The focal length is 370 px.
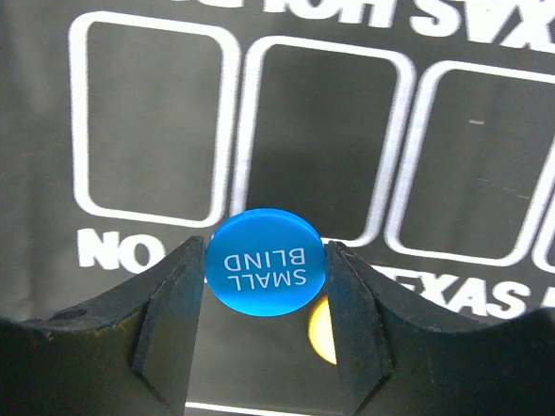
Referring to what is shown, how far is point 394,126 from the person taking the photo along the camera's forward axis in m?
0.17

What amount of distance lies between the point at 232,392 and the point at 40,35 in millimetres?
213

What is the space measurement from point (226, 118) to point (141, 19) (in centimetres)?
5.5

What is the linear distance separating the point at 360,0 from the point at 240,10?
0.05m

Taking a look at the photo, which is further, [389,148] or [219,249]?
[389,148]

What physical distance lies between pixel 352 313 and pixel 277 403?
0.16 m

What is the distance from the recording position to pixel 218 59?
0.530 feet

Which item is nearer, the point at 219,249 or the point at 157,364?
the point at 157,364

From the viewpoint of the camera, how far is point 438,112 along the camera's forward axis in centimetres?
16.8

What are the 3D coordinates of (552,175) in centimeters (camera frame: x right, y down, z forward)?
(13.2, -1.6, 17.8)

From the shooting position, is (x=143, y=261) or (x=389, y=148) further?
(x=143, y=261)

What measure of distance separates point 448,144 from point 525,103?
0.04 metres

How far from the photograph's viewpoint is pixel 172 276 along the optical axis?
101 millimetres

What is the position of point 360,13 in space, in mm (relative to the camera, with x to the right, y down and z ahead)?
(35, -82, 155)

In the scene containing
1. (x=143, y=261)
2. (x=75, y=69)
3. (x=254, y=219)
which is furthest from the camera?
(x=143, y=261)

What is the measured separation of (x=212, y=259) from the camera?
0.15 meters

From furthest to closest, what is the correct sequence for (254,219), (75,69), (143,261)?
(143,261)
(75,69)
(254,219)

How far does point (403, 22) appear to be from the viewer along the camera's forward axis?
156 millimetres

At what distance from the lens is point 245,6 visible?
0.507 feet

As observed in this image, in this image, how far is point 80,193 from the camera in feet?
0.60

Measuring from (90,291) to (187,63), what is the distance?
0.13 metres

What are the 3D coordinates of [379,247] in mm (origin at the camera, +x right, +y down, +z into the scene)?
(52, 20, 191)

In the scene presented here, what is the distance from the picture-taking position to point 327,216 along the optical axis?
0.19m
